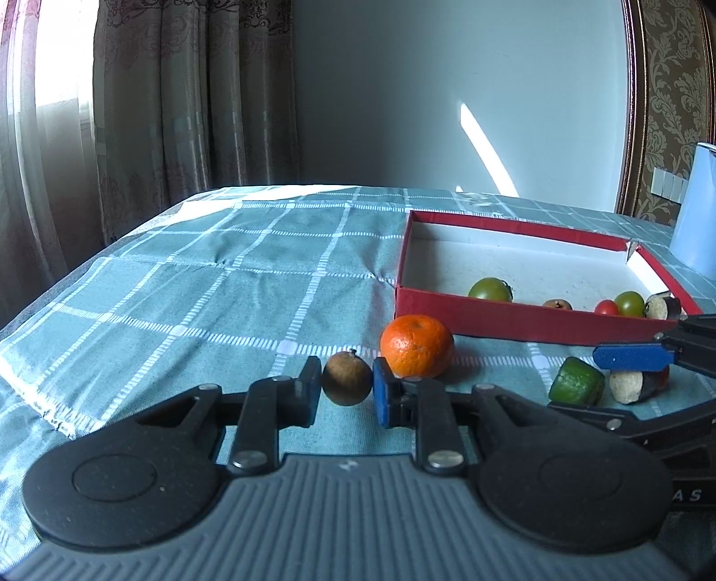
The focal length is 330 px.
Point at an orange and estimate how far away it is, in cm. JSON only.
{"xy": [416, 345], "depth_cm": 18.3}
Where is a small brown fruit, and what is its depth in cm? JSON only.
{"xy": [347, 378], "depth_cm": 13.7}
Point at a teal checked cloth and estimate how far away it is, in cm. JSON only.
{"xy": [224, 286], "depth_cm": 29.2}
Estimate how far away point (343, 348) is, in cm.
22.1
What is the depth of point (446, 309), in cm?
22.1
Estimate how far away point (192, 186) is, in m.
0.793
